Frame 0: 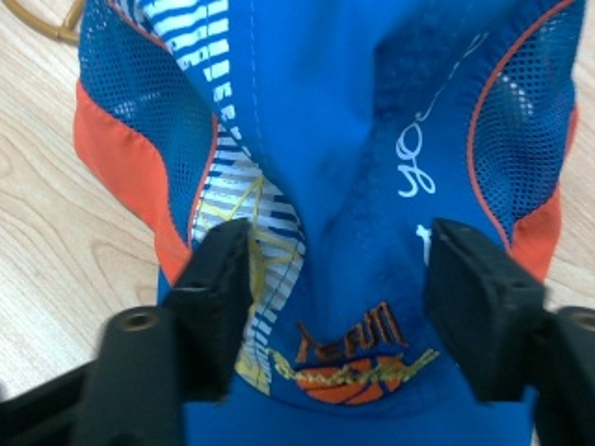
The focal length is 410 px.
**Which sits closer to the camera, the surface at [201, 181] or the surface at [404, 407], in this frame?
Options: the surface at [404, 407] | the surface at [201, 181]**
the surface at [201, 181]

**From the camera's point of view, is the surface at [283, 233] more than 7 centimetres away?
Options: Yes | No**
Yes

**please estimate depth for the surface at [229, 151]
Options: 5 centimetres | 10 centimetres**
10 centimetres

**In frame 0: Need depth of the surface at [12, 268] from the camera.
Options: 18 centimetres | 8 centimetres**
18 centimetres

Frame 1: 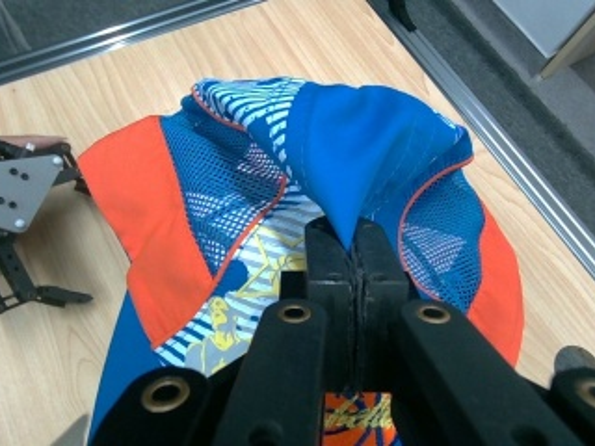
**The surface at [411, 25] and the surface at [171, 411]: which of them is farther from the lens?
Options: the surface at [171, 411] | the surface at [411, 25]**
the surface at [411, 25]

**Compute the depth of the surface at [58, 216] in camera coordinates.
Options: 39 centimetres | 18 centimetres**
39 centimetres

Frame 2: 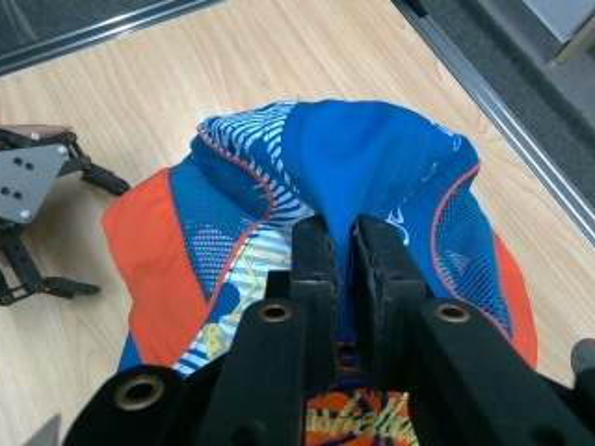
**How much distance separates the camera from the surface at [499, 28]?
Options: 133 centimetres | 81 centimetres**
133 centimetres

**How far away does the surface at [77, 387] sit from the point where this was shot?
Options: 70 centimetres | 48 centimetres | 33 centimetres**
33 centimetres

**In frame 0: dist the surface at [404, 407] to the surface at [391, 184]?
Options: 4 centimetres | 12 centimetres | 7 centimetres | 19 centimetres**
7 centimetres

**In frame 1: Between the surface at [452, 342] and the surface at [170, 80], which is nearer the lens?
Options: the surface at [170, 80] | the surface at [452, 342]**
the surface at [452, 342]

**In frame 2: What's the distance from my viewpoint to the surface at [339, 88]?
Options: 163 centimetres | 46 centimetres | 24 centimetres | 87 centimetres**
46 centimetres

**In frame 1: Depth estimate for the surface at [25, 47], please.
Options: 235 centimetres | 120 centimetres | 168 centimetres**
120 centimetres

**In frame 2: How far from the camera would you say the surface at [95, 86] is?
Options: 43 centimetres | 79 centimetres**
43 centimetres

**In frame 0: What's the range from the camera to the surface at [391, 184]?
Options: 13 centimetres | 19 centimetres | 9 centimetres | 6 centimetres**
9 centimetres

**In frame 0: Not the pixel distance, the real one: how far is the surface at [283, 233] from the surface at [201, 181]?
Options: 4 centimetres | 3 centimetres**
3 centimetres

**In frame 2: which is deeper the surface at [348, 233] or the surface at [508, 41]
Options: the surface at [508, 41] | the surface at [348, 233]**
the surface at [508, 41]

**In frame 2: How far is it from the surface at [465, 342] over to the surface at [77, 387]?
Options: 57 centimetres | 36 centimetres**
36 centimetres

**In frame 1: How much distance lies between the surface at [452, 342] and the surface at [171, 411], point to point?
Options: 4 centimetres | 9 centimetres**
4 centimetres

